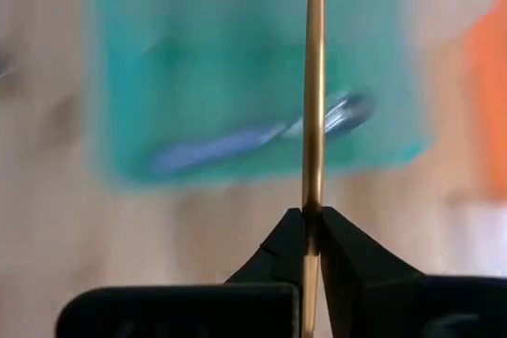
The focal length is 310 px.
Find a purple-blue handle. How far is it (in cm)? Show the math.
Pixel: (180, 156)
Edges: (150, 165), (284, 127)
Size in pixels = sqrt((284 - 150)^2 + (165 - 127)^2) = 139 px
True size: about 10.3 cm
Distance from the camera = focal length * true size / size in pixels = 310 * 10.3 / 139 = 23.0 cm
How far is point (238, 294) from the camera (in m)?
0.034
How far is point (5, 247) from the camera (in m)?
0.192
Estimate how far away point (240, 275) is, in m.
0.061
